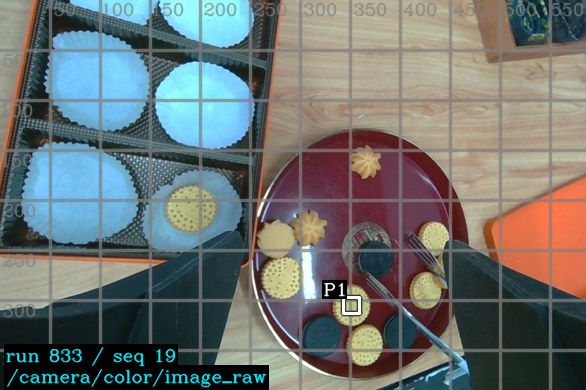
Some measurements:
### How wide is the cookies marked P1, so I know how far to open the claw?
2 inches

